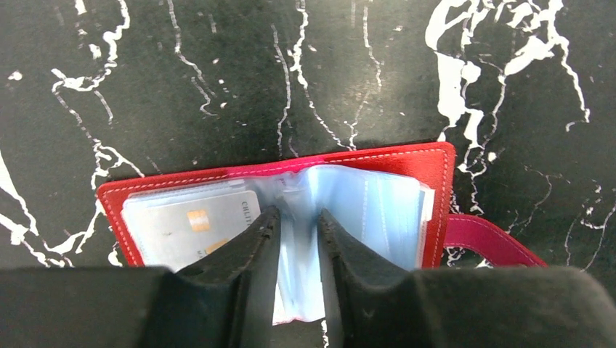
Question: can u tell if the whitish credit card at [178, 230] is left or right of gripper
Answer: left

